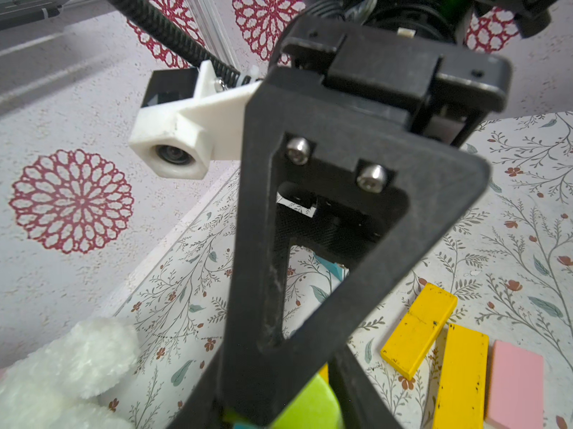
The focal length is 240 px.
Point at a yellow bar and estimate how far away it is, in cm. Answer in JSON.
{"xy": [410, 341], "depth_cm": 23.5}
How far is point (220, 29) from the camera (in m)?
0.562
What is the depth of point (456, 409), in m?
0.195
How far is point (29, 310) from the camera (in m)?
0.366
